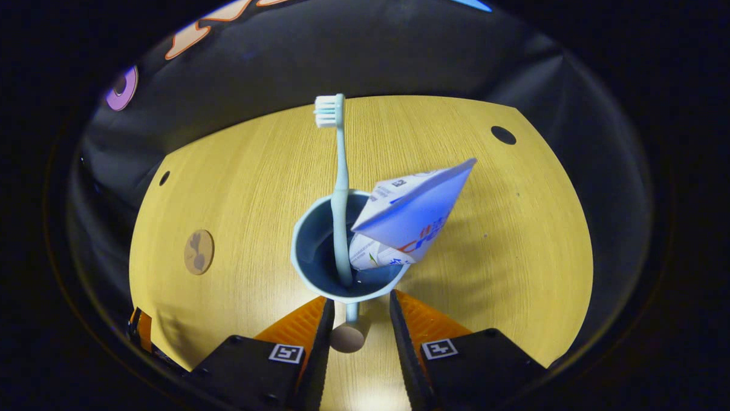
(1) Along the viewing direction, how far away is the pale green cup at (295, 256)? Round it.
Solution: about 0.11 metres
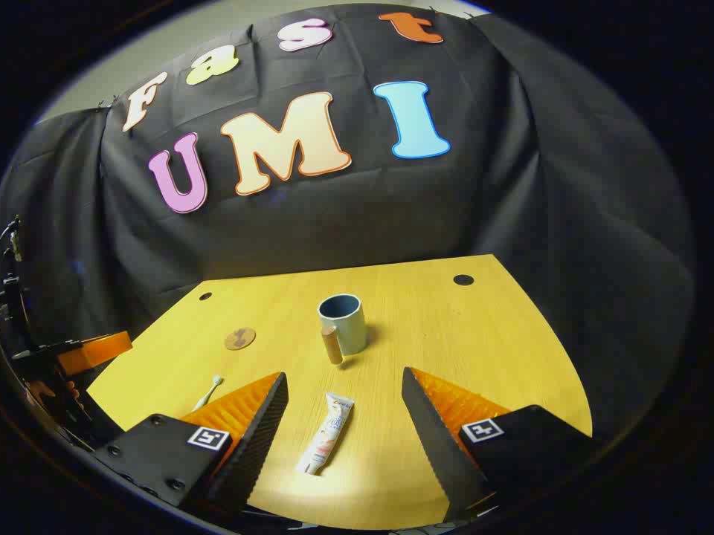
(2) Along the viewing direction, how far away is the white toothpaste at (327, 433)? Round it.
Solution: about 0.24 metres
